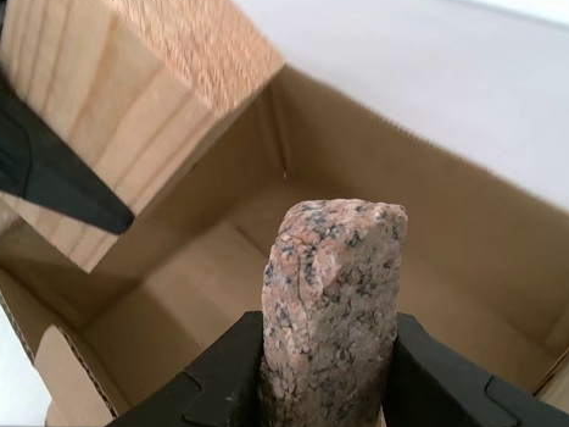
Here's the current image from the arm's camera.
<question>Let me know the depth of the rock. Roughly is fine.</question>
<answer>~8 centimeters</answer>
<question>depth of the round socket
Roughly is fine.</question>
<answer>I can't spot any round socket.</answer>
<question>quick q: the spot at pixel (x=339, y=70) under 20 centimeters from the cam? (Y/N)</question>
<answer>N</answer>
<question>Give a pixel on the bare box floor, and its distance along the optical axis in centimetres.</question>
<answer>(x=446, y=326), 28 centimeters</answer>
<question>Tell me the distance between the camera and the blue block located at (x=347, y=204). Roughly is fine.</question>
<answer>The camera can't see the blue block from here.</answer>
